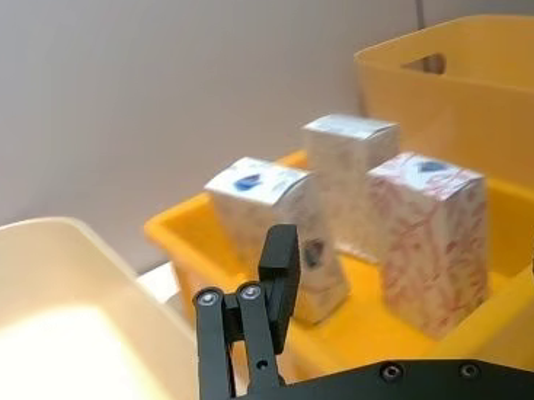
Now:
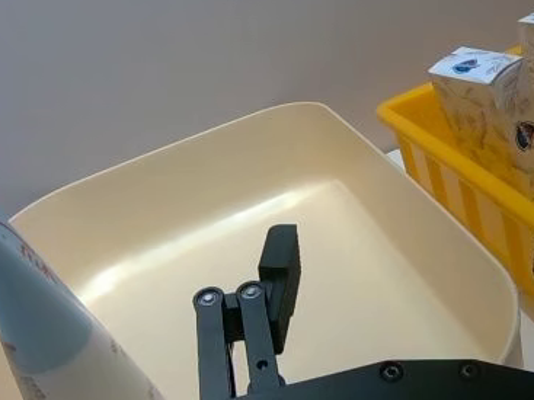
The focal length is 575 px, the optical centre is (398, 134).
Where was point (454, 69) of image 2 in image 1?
[236, 185]
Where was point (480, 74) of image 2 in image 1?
[265, 193]
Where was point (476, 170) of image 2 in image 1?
hidden
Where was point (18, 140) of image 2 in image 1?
out of view
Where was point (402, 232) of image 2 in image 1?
[171, 381]
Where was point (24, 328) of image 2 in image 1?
out of view
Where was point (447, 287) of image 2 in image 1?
out of view
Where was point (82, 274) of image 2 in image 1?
out of view
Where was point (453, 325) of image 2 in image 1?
out of view
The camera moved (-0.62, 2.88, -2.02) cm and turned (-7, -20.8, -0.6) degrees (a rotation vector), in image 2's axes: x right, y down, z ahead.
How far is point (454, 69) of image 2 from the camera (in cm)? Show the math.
Same point in image 1: (236, 185)
Lens distortion: small
Corrected for the turn = (236, 185) rotated by (7, 20.8, 0.6) degrees = (449, 113)
Parallax in y = 113 - 69 = 44 px
Pixels from centre = 113 - 134 = -21 px
Depth = (focal length · move down - pixels from centre · move ahead) / parallax = (575 · 2.88 - (-21) · (-2.02)) / 44 = (1656 - 42.42) / 44 = 1613.58 / 44 = 36.7 cm
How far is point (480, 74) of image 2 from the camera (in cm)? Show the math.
Same point in image 1: (265, 193)
Lens distortion: small
Corrected for the turn = (265, 193) rotated by (7, 20.8, 0.6) degrees = (477, 121)
Parallax in y = 121 - 74 = 47 px
Pixels from centre = 121 - 134 = -13 px
Depth = (focal length · move down - pixels from centre · move ahead) / parallax = (575 · 2.88 - (-13) · (-2.02)) / 47 = (1656 - 26.26) / 47 = 1629.74 / 47 = 34.7 cm
